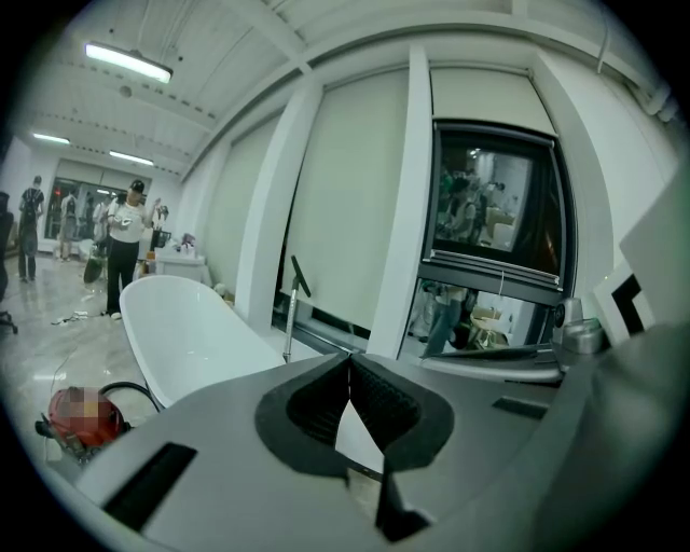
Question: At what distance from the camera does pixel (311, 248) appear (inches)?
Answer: About 39.4 inches.

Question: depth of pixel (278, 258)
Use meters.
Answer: About 1.109 meters.

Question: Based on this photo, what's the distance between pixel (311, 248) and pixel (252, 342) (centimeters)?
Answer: About 66.0 centimeters.

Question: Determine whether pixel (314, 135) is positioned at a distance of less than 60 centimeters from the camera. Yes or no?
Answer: No.

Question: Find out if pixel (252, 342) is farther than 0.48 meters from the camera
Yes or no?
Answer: Yes.

